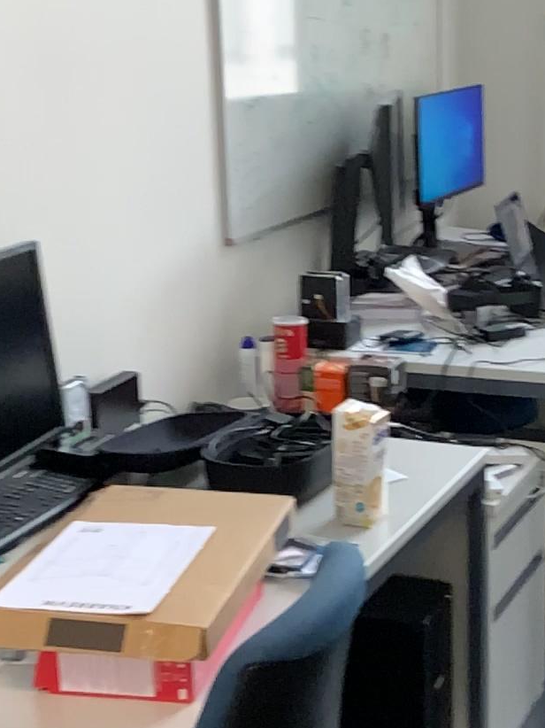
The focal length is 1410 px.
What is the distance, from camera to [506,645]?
9.88 feet

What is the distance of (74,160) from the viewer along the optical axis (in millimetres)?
2833

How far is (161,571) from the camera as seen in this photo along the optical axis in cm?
190

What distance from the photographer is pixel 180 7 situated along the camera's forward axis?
3.13 metres

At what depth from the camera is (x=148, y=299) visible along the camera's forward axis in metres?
3.13

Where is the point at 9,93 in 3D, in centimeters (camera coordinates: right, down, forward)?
(-48, -50, 262)

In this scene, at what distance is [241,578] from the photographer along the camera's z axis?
6.49 ft

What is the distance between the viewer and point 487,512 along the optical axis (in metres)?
2.86

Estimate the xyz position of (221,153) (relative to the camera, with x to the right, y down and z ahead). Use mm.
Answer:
(-120, -496, 3337)

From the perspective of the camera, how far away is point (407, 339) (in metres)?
3.59

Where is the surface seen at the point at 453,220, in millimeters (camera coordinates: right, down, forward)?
(589, -468, 4555)

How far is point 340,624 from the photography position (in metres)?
1.63
